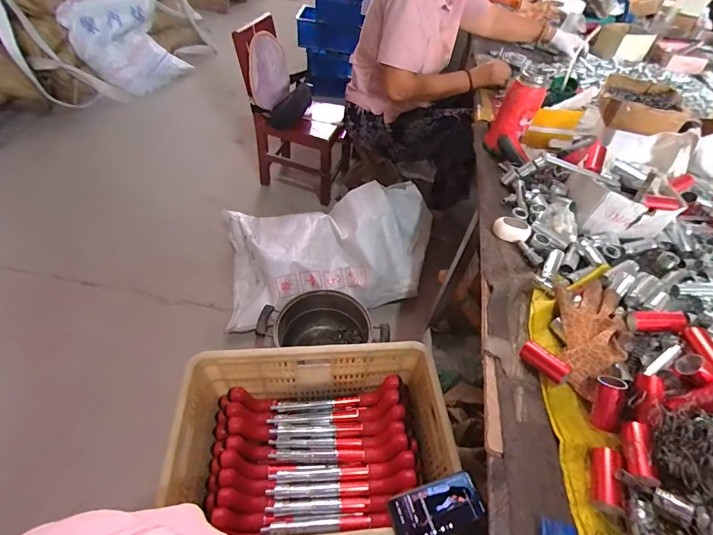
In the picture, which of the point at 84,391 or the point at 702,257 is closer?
the point at 702,257

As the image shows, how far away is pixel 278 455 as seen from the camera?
851mm

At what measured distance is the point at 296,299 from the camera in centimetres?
105.9

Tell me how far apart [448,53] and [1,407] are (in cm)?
186.2

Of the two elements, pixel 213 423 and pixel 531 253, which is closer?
pixel 531 253

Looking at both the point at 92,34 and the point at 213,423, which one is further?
the point at 92,34

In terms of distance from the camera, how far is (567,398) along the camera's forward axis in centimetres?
48.1

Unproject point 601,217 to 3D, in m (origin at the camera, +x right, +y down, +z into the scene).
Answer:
(0.454, -0.093, 0.672)

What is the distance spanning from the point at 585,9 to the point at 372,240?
51.12 inches

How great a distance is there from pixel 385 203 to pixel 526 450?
0.96 meters

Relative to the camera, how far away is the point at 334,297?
1098mm

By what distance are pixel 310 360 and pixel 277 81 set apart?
3.833 feet

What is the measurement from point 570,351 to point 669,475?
0.16 metres

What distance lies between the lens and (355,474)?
83.3 centimetres

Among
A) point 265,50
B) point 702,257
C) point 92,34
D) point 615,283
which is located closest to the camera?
point 615,283

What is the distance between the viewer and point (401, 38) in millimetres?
1042

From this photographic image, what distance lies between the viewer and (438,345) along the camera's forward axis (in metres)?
1.15

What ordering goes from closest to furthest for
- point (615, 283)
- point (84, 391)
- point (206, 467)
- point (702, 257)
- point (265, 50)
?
point (615, 283), point (702, 257), point (206, 467), point (84, 391), point (265, 50)

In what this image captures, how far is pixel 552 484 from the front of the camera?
0.41 m

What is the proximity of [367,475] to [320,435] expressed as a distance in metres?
0.14

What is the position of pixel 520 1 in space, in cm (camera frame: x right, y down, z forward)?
(67.5, -109.0, 148.8)

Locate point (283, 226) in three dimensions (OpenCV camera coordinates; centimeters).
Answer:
(-26.4, -15.0, 131.7)

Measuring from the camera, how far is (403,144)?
4.110 feet
